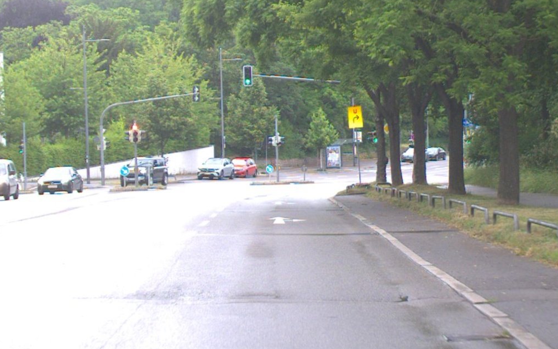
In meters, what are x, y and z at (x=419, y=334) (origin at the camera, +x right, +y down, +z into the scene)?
(1.17, 1.32, 15.78)

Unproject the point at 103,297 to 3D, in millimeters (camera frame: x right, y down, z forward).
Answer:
(-1770, 1237, 19114)

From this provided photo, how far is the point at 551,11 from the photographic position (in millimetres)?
37281

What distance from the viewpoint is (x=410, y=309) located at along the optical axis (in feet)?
58.9

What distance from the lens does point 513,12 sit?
3840cm

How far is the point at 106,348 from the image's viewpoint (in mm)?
14143

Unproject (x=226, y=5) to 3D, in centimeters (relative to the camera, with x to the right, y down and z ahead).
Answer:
(-126, -399, 4507)

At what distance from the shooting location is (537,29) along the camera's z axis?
37248 mm

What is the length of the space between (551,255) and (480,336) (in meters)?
8.62

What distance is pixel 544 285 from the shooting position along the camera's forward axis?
64.4 ft

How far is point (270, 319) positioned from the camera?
655 inches

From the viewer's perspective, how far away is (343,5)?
36697mm

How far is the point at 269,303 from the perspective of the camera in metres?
18.5
